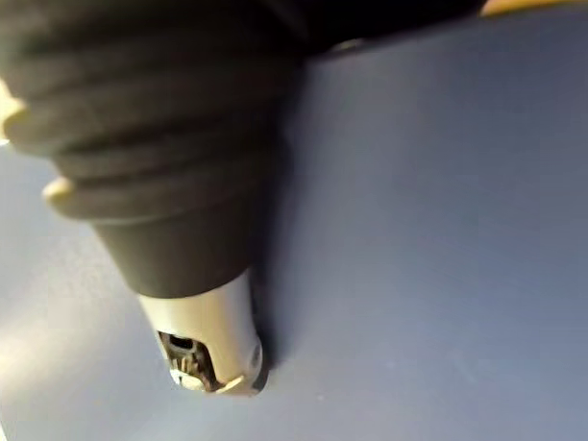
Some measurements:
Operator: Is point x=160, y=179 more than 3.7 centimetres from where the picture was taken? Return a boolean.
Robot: true
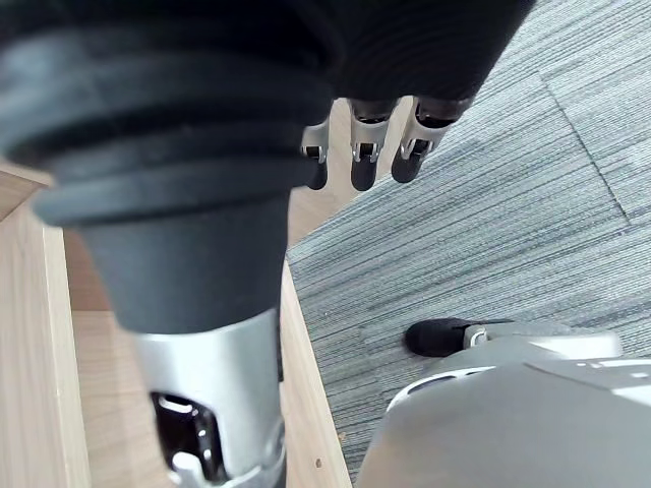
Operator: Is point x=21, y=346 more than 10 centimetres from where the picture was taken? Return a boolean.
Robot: true
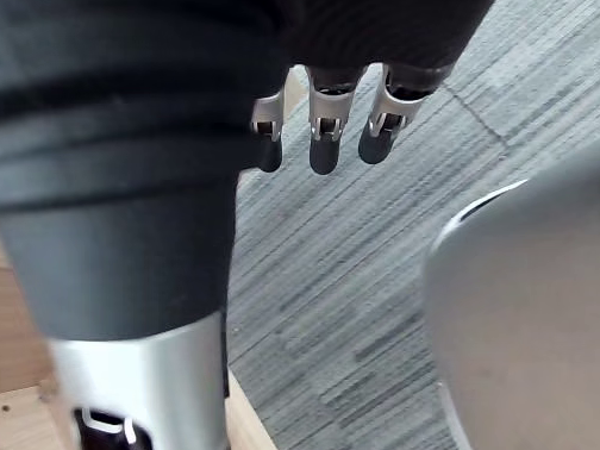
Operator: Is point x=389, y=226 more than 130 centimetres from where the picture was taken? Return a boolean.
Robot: false
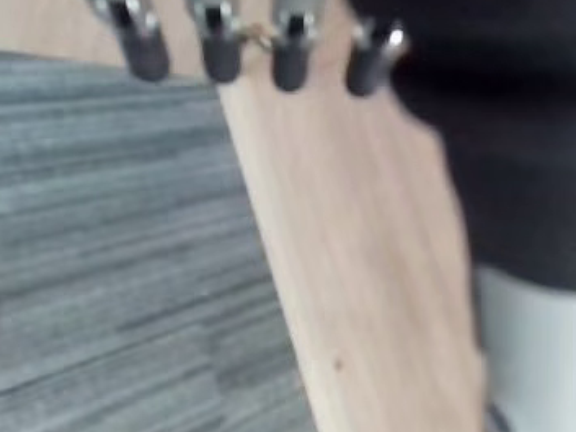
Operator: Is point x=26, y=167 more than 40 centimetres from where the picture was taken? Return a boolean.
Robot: true
